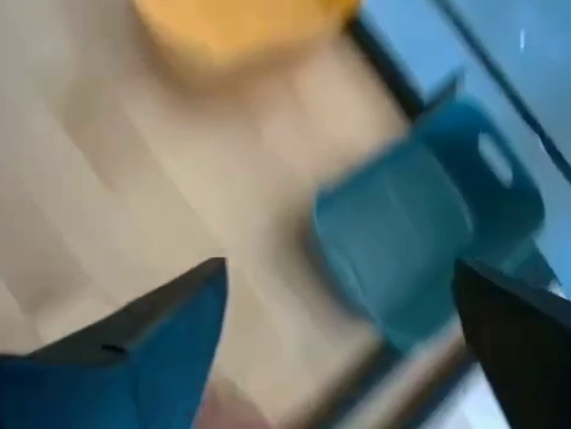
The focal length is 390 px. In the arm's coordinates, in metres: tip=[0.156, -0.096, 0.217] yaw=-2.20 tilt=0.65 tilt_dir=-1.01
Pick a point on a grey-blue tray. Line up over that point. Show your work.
Grey-blue tray: at (430, 227)
Spot straight below the gripper: (247, 296)
Offset right in the image ≈ 0.184 m
Offset up in the image ≈ 0.071 m
Image right, in the arm's axes = (cos(yaw), sin(yaw)) = (cos(-2.20), sin(-2.20)) = (-0.589, -0.808)
Image up, in the arm's axes = (-sin(yaw), cos(yaw)) = (0.808, -0.589)
Move = offset right * image right + offset up * image up = 0.184 * (-0.589, -0.808) + 0.071 * (0.808, -0.589) = (-0.051, -0.190) m
Target = tip + move = (0.156, -0.096) + (-0.051, -0.190) = (0.105, -0.286) m
Length of the move = sqrt((-0.051)^2 + (-0.190)^2) = 0.197 m
Already lined up (within 0.02 m)? 0.197 >= 0.02, so no
